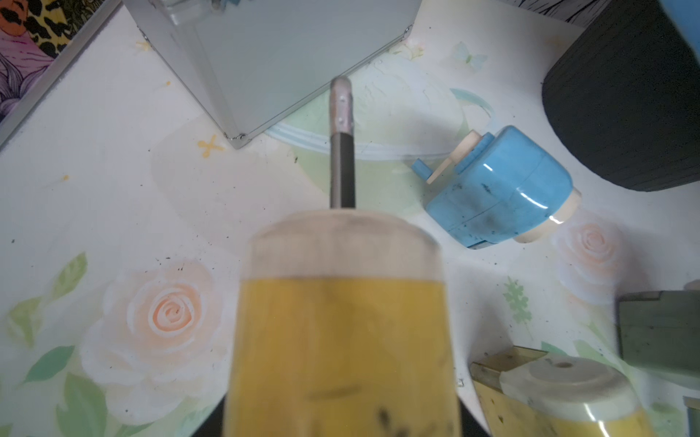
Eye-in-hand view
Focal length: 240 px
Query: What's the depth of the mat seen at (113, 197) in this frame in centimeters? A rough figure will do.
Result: In this image, the depth of the mat seen at (113, 197) is roughly 20 cm.
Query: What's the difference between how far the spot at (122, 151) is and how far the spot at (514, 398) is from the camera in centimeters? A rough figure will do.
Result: Along the viewing axis, the spot at (122, 151) lies beyond the spot at (514, 398) by 7 cm.
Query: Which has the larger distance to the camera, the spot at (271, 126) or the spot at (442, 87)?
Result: Of the spot at (271, 126) and the spot at (442, 87), the one sitting further away is the spot at (442, 87).
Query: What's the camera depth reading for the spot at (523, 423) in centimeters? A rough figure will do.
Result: The camera sees the spot at (523, 423) at a depth of 15 cm.
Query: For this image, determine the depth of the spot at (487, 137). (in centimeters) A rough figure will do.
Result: The range from the camera to the spot at (487, 137) is 17 cm.
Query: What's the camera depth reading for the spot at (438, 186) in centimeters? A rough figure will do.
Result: Seen from the camera, the spot at (438, 186) lies at a depth of 24 cm.
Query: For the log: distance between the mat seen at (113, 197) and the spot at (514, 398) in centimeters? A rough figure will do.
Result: A straight line from the mat seen at (113, 197) to the spot at (514, 398) would be 32 cm long.
